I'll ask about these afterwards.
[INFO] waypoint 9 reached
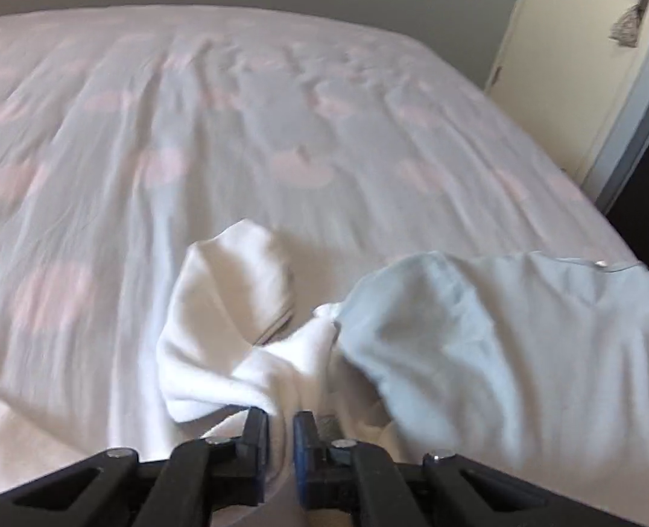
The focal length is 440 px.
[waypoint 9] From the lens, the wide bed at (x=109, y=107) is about 50 centimetres away.
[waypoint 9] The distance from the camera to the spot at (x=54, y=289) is 29 centimetres.
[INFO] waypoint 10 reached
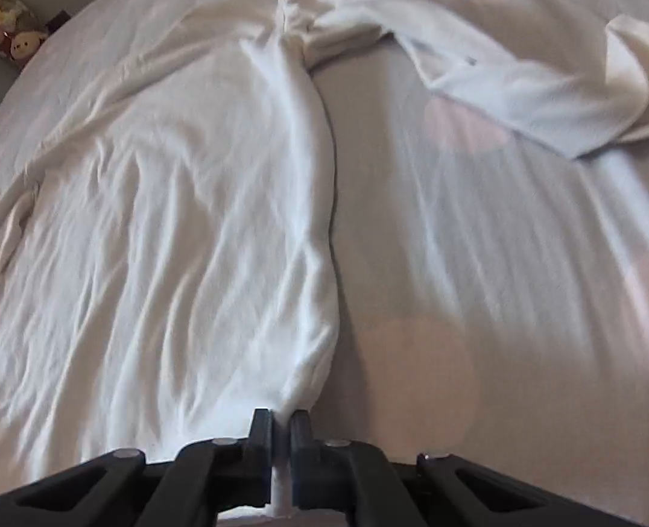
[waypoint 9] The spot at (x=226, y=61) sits 68 centimetres from the camera.
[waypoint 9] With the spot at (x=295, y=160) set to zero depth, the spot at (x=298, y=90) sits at 16 centimetres.
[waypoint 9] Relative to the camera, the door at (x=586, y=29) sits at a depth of 149 centimetres.
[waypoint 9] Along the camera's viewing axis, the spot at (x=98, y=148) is 43 centimetres out.
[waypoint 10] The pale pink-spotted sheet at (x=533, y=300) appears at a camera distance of 21 centimetres.
